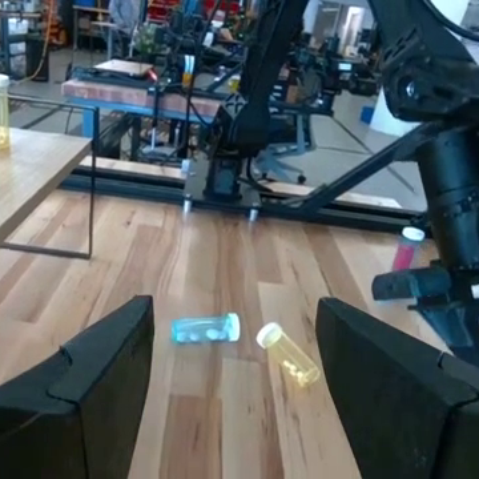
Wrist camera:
claw alignment to the light blue bottle near 193,330 - left 0.02 m; down 0.16 m
lateral gap from the fingertips to the yellow bottle near 288,354 - right 0.07 m
fingers to the yellow bottle near 288,354 forward along the gripper's pointing direction - 0.26 m
the light blue bottle near 193,330 depth from viewpoint - 0.41 m
in-hand camera vertical offset from the gripper axis to the yellow bottle near 288,354 - down 0.19 m
